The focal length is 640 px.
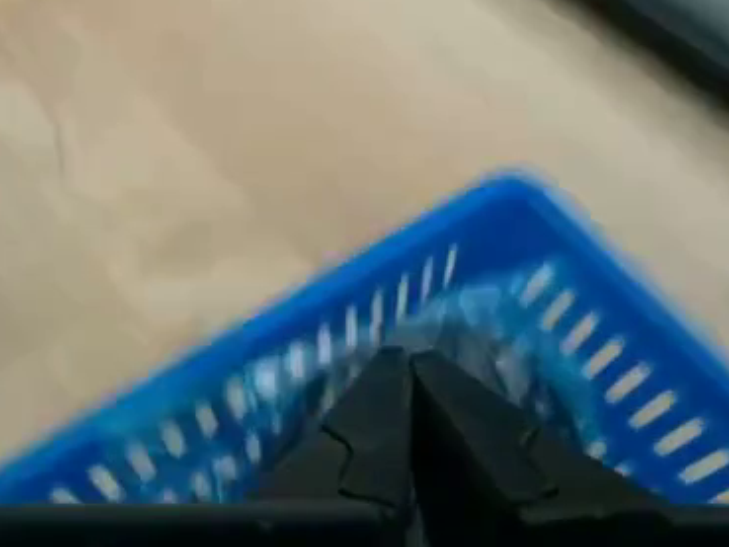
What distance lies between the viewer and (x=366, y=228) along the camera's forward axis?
190 mm

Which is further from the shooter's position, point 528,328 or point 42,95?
point 42,95

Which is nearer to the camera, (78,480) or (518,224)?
(78,480)

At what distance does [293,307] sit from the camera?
11.4 cm

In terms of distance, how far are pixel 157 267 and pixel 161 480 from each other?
76 mm

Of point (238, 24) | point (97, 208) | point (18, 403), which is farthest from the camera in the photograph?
point (238, 24)

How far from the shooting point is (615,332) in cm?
12.9

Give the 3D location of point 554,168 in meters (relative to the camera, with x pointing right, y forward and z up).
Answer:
(0.061, 0.211, 0.034)

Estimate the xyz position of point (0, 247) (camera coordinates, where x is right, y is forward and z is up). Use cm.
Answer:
(-9.9, 17.2, 0.7)

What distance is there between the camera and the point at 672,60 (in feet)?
0.808

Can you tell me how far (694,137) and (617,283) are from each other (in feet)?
0.426

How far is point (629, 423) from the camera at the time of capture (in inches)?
5.23

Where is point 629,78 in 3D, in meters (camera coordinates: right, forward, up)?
(0.096, 0.238, 0.071)

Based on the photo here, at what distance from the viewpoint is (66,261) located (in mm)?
172

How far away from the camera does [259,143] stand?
200 millimetres

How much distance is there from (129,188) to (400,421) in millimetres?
137

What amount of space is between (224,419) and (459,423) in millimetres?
53

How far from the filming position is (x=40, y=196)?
0.181 meters

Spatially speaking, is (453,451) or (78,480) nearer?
(453,451)

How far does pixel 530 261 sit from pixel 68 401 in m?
0.112

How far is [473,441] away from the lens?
0.073 metres

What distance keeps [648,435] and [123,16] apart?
0.676 feet

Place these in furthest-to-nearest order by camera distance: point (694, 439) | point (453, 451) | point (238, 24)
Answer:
point (238, 24)
point (694, 439)
point (453, 451)
